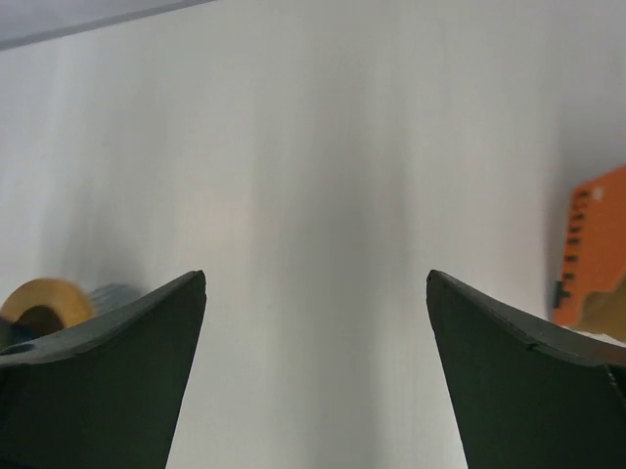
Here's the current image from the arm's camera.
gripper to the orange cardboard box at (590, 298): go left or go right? Right
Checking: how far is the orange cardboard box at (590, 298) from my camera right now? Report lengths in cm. 27 cm
